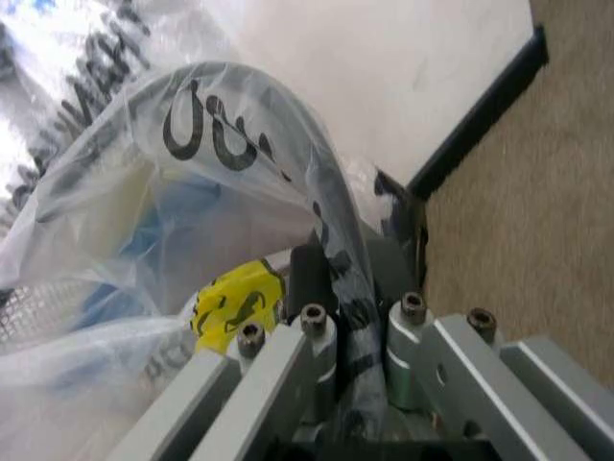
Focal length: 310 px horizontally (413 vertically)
<question>Can you tell how far the spot at pixel (499,109) is from the camera in inches? Answer in a sentence.</question>
<answer>The camera is 19.9 inches from the spot at pixel (499,109).</answer>
<question>How much is the distance from the spot at pixel (499,109) to the spot at pixel (255,279) in inches? Tell me briefly.</question>
<answer>About 20.8 inches.</answer>
<question>The spot at pixel (272,290) and the spot at pixel (503,211): which of them is farther from the lens? Answer in a sentence.</question>
<answer>It would be the spot at pixel (503,211).</answer>
<question>So is the spot at pixel (255,279) further from the camera than 2 inches, would you say?</question>
<answer>Yes.</answer>
<question>What depth does the camera see the spot at pixel (396,153) at in inches? Tell me briefly.</question>
<answer>Approximately 19.1 inches.</answer>
<question>please estimate depth for the spot at pixel (360,99)
I need it in inches. Answer in a sentence.</question>
<answer>I'd say 16.8 inches.</answer>
